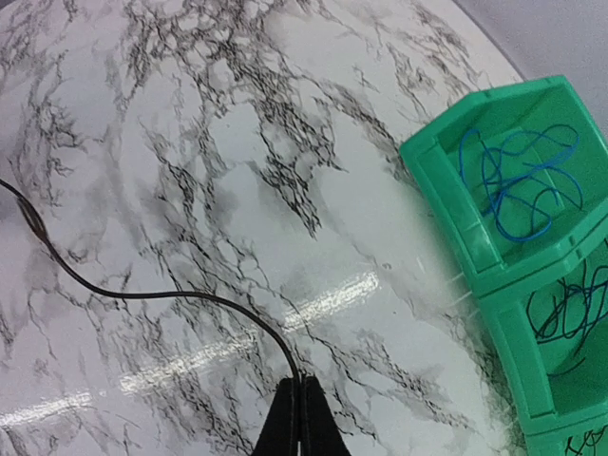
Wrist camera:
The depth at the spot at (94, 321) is 0.198 metres.
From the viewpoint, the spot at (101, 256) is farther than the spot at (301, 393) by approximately 0.128 metres.
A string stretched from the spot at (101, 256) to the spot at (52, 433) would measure 0.151 metres.
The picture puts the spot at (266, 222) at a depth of 0.229 metres.
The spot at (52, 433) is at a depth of 0.167 metres.
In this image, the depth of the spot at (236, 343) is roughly 0.204 metres.
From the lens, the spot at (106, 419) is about 0.178 metres away.
